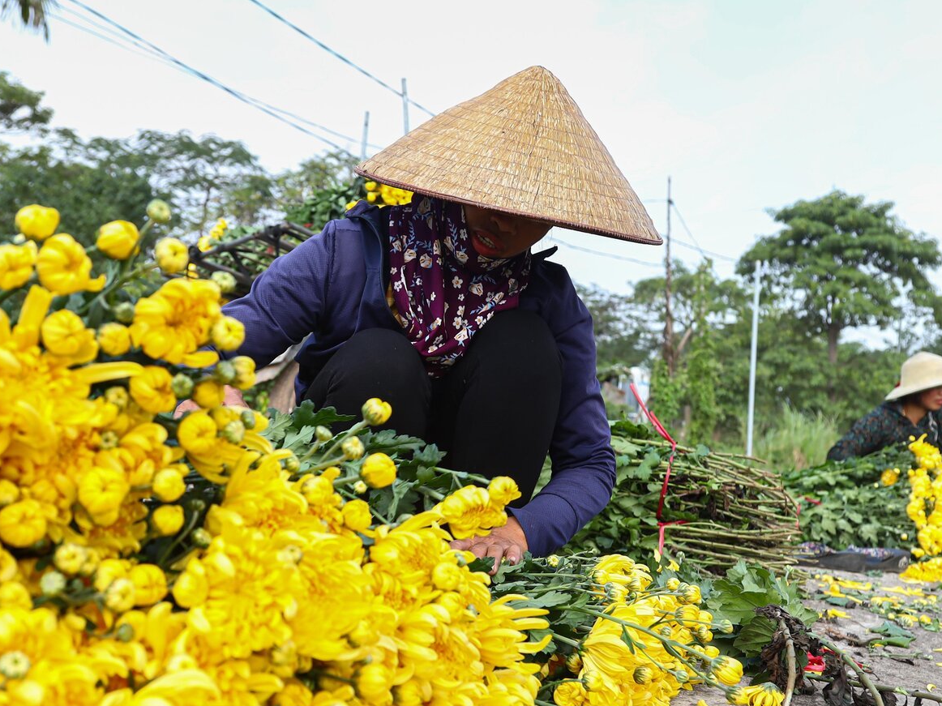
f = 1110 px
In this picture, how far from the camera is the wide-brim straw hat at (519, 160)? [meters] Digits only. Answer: 1.49
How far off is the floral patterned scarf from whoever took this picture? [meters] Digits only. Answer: 1.62
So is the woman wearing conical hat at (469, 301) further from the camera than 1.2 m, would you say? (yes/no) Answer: yes
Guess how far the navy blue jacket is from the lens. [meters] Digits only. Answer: 1.63
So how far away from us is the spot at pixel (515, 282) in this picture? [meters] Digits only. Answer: 1.65
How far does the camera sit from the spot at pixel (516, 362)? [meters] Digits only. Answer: 1.57
